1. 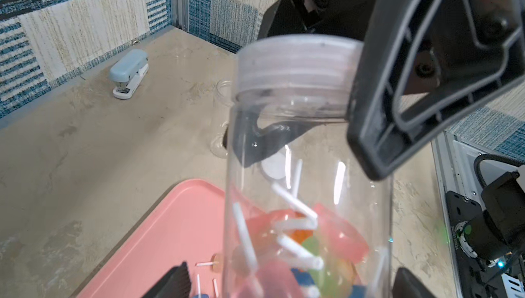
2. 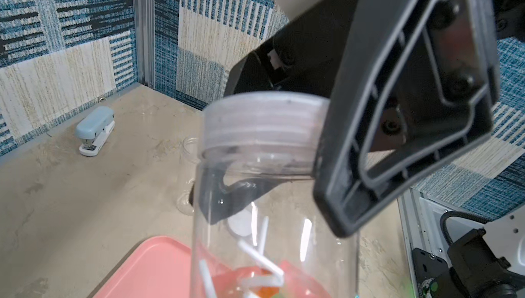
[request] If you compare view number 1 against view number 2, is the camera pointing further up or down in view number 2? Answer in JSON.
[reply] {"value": "up"}
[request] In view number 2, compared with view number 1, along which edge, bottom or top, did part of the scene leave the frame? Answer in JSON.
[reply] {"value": "bottom"}
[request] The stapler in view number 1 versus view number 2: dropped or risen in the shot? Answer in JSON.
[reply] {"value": "risen"}
